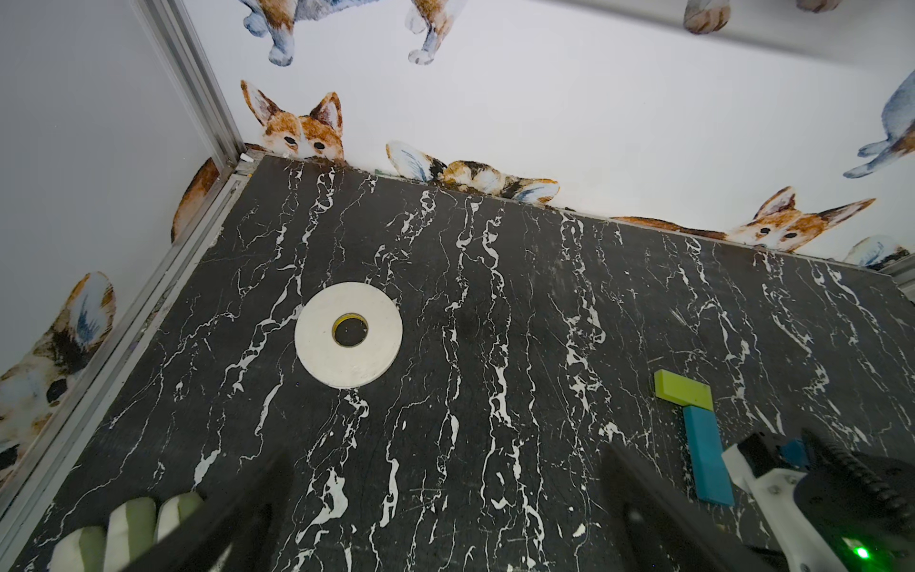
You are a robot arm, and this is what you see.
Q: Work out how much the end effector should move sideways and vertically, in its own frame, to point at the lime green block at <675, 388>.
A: right 272 mm, down 192 mm
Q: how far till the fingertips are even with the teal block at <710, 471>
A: approximately 150 mm
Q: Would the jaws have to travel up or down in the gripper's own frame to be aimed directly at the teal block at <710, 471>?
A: down
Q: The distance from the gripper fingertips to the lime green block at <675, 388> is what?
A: approximately 400 mm
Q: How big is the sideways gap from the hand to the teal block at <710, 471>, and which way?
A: right 275 mm
